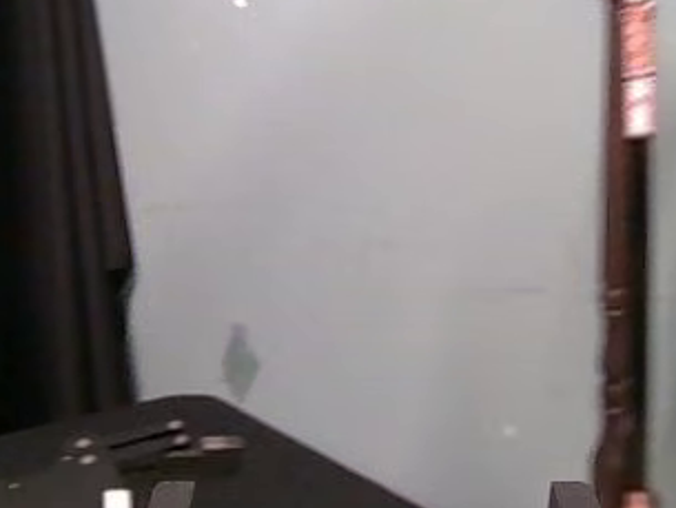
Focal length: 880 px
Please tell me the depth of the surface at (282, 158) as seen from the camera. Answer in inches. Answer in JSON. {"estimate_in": 27.9}
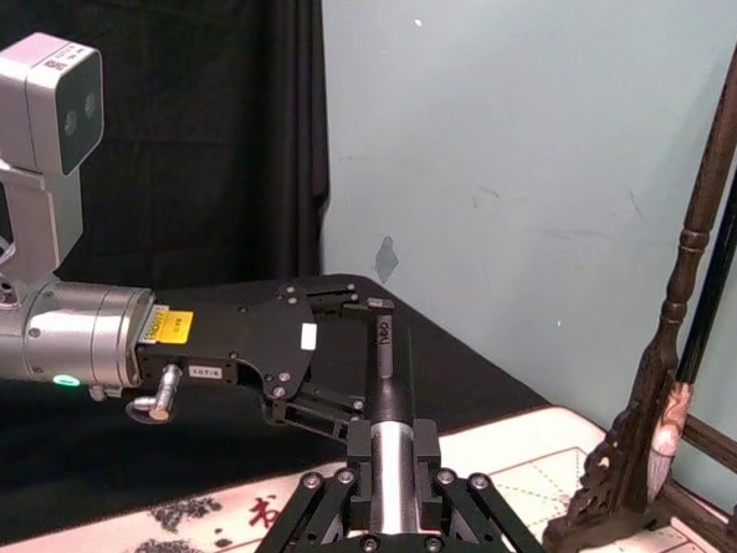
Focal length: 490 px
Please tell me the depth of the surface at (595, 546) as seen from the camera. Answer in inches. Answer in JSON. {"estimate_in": 11.9}
